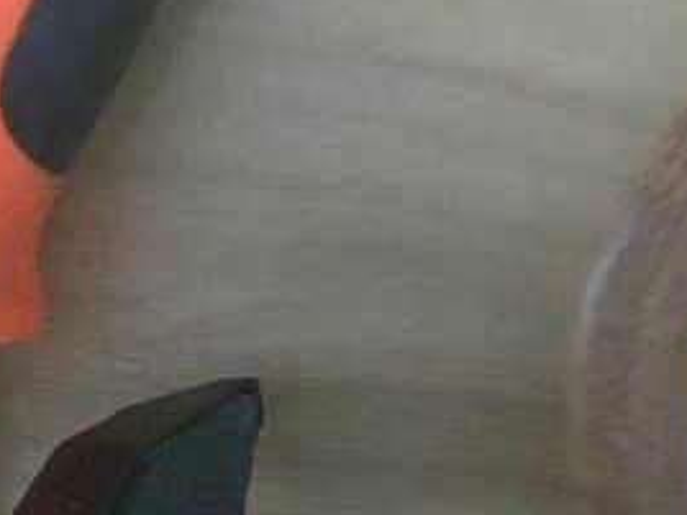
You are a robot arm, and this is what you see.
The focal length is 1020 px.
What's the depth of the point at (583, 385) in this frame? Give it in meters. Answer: 0.101 meters.
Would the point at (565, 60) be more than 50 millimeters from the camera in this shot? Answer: Yes.
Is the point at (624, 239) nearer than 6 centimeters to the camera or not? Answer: No.
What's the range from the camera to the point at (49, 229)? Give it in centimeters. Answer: 10.7 centimeters.
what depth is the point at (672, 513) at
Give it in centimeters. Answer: 9.8 centimeters.
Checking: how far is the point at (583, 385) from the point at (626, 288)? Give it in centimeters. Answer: 1.1 centimeters.
